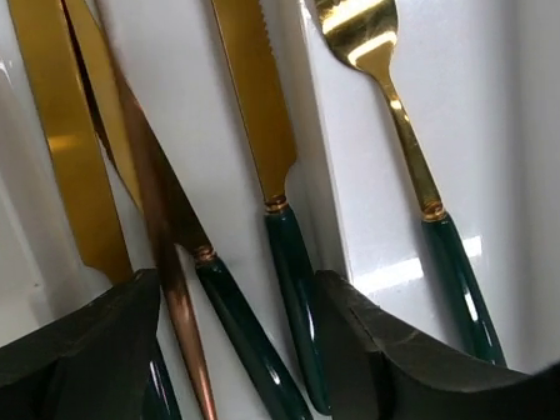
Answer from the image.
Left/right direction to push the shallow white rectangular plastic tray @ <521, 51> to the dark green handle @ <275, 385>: left.
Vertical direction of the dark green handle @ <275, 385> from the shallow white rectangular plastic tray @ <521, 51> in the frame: down
